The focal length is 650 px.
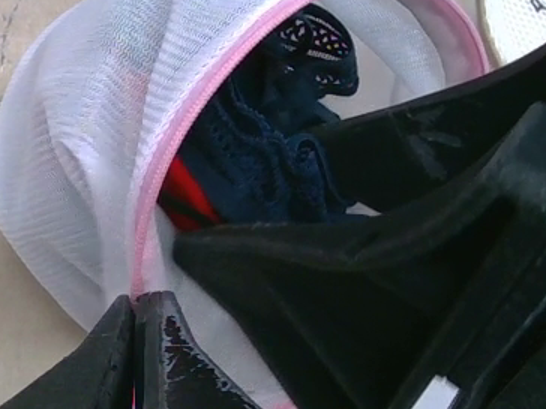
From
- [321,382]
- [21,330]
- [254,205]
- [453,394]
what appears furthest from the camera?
[21,330]

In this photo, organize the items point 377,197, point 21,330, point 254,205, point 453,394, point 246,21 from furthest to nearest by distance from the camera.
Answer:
point 21,330 → point 377,197 → point 254,205 → point 246,21 → point 453,394

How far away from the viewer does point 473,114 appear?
7.40 inches

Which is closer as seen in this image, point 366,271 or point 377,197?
point 366,271

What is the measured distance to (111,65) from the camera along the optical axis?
16.2cm

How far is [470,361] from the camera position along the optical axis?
122 mm

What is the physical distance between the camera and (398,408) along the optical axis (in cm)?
13.7

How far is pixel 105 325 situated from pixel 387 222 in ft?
0.197

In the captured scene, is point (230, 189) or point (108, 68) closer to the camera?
point (108, 68)

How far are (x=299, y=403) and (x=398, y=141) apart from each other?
8.4 centimetres

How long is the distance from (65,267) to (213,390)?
0.097 meters

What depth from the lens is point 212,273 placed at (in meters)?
0.177

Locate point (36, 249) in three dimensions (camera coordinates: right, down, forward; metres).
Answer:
(-0.068, 0.013, 0.177)

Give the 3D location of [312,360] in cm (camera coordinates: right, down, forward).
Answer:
(1.0, 4.0, 17.0)

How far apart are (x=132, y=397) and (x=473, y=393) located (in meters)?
0.065

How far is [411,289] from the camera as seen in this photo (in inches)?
5.29

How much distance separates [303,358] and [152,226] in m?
0.055

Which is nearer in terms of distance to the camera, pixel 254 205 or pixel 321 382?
pixel 321 382

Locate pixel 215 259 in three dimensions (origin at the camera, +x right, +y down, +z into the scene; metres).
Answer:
(-0.016, 0.015, 0.174)

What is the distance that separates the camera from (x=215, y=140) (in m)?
0.183

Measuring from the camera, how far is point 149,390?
0.299 feet

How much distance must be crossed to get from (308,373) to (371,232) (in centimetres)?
5.2

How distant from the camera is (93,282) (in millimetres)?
169
